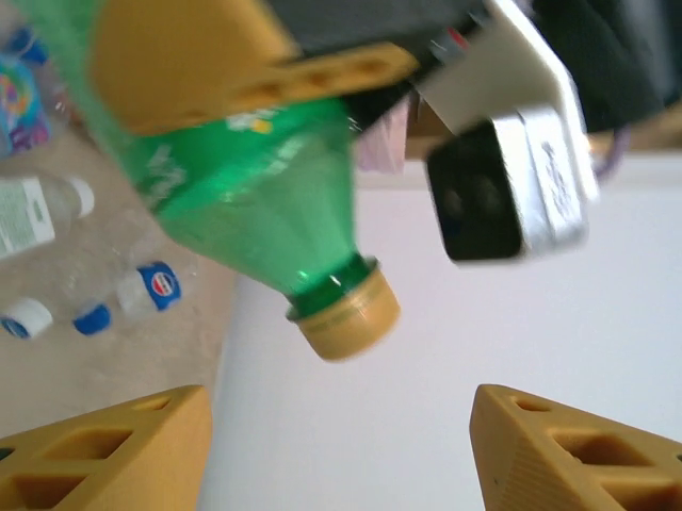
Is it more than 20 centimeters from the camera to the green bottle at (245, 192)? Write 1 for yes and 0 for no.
0
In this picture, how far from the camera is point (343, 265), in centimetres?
12.0
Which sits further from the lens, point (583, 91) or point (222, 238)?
point (583, 91)
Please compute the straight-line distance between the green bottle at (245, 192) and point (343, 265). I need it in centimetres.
3.7
